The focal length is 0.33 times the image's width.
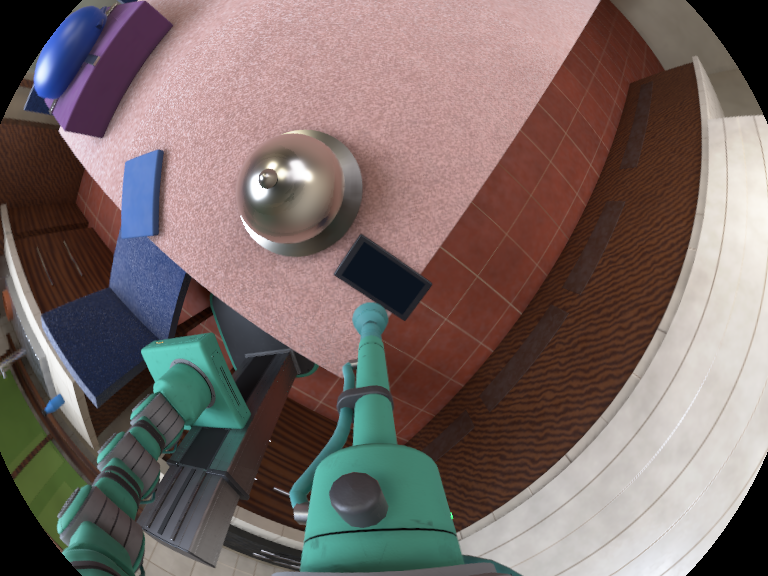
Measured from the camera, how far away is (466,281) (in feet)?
4.392

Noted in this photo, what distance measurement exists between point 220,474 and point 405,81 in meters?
1.007

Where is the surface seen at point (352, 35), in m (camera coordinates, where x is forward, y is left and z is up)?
(0.364, 0.072, 0.577)

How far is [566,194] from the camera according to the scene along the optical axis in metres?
1.243

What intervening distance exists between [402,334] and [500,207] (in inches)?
35.59

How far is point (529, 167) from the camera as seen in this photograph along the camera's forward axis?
1.195 m

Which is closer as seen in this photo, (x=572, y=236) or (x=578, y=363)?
(x=578, y=363)

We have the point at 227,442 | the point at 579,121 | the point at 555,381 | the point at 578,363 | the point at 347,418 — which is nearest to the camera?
the point at 347,418

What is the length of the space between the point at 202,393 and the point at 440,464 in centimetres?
131.4

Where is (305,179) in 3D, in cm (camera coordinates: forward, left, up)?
(32.7, 11.3, 15.6)

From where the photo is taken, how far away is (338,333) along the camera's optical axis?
532mm

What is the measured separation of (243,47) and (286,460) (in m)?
1.635

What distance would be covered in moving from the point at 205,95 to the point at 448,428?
1860 mm

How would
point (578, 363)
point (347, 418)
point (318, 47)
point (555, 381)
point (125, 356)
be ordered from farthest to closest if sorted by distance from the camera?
point (555, 381) → point (578, 363) → point (125, 356) → point (318, 47) → point (347, 418)

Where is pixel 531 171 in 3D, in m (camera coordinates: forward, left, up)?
(1.201, -0.873, 0.689)

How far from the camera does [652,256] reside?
0.676m

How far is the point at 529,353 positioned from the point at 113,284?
2.203 meters

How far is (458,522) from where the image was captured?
802mm

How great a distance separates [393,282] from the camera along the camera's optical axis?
0.501 m

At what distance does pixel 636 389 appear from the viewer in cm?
50.3

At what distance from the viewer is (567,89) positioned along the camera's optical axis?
3.434 ft

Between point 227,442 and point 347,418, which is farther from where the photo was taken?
point 227,442
